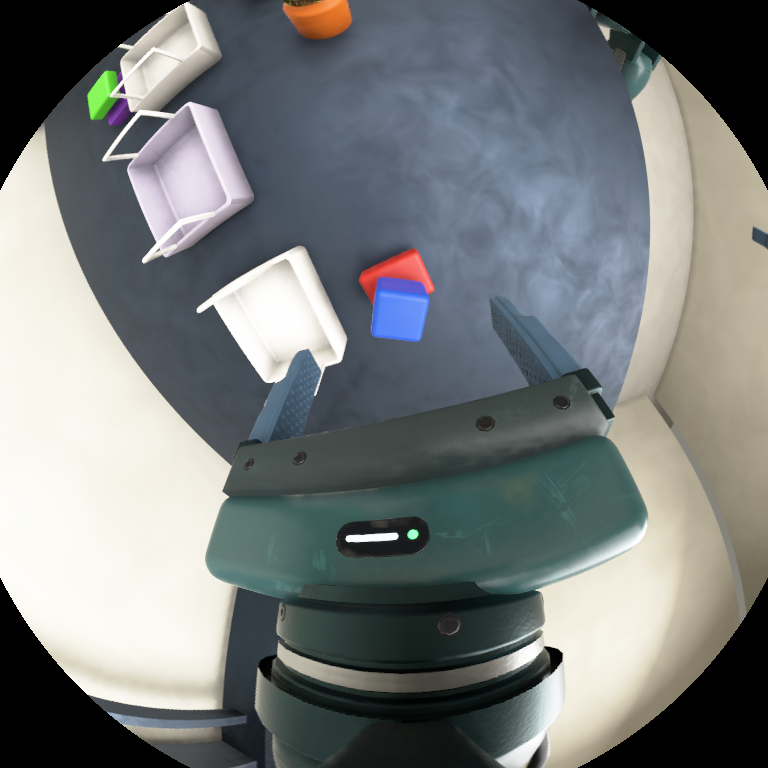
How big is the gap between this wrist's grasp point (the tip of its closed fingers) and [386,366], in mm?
218

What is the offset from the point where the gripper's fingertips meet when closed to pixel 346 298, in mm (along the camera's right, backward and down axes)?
(-55, -152, -76)

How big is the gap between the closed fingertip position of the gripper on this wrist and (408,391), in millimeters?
252

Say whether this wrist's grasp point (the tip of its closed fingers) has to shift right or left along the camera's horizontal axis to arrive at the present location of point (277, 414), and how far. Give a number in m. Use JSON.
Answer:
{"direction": "left", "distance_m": 0.058}

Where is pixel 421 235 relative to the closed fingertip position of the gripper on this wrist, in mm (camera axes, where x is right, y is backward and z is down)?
(32, -100, -134)

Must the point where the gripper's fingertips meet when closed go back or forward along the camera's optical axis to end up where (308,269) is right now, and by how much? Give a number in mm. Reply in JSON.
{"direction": "forward", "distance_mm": 105}

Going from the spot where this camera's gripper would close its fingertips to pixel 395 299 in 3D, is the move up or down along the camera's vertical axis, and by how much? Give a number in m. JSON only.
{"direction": "up", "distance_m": 0.046}

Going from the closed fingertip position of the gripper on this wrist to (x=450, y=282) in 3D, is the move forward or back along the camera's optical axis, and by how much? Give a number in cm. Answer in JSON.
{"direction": "forward", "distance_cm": 13.5}

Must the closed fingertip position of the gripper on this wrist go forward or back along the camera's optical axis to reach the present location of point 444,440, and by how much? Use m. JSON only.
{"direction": "back", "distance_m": 0.091}

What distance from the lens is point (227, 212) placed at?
0.646 ft

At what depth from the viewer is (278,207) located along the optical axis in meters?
0.226

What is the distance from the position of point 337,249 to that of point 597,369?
0.462 m

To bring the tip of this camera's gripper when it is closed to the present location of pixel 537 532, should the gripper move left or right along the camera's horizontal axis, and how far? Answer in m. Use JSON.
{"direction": "right", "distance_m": 0.018}

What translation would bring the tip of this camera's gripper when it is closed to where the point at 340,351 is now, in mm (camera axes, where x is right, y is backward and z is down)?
(-60, -149, -10)

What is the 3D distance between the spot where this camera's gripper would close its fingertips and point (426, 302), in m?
0.090

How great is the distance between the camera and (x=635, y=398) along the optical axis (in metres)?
1.518

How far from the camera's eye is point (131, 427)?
0.551m

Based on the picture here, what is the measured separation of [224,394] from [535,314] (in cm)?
52.4

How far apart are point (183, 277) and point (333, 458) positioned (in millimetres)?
381

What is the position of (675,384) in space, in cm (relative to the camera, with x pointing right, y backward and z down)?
(246.6, -118.0, 0.4)
